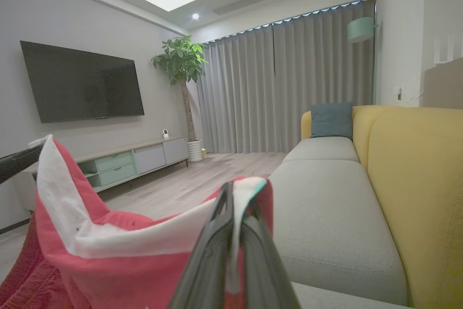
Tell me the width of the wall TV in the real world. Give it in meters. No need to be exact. ~0.7 m.
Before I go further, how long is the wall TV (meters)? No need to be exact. ~1.2 m.
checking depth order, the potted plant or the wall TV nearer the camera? The wall TV.
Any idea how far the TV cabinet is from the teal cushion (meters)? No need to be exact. ~2.4 m.
